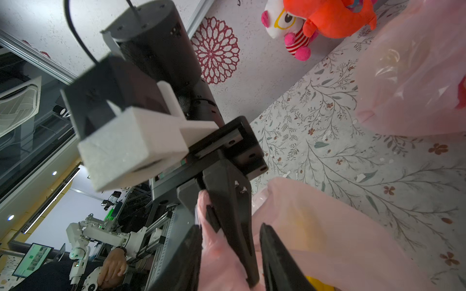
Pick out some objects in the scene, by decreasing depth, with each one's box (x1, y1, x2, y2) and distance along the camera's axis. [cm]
1. pink and white plush toy: [261, 0, 318, 61], 44.0 cm
2. orange plush toy: [283, 0, 377, 38], 37.5 cm

